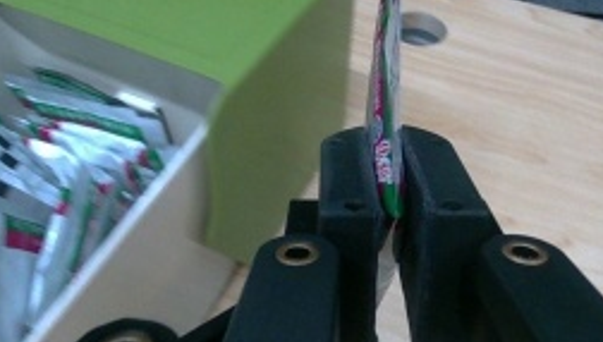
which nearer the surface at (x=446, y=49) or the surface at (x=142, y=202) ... the surface at (x=142, y=202)
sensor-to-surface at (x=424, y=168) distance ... 0.089 m
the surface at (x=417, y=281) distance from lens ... 0.081 m
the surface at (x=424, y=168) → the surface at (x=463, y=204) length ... 0.013 m
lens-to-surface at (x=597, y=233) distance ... 0.297 m
